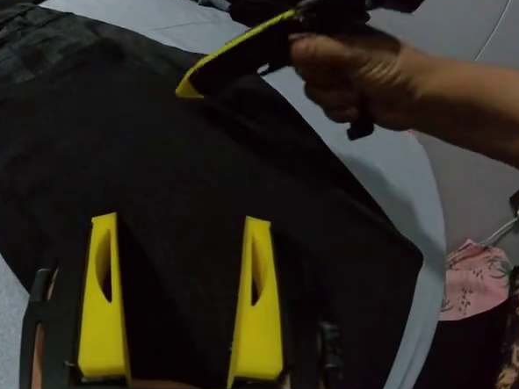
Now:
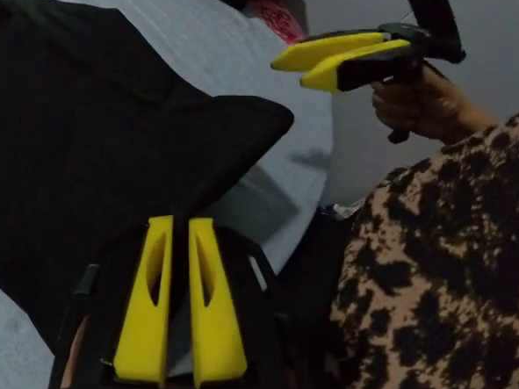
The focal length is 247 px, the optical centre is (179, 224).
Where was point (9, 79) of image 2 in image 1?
[145, 130]
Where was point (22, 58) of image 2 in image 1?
[156, 107]
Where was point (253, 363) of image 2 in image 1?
on the gripper
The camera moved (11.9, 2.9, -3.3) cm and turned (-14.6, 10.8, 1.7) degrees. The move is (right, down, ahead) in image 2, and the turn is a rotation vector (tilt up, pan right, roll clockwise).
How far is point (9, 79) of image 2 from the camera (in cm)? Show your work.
Match in image 1: (145, 130)
Lens distortion: too large to triangulate
Depth ≈ 20.7 cm
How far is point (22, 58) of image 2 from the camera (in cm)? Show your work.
Match in image 1: (156, 107)
Lens distortion: too large to triangulate
Depth ≈ 21.5 cm
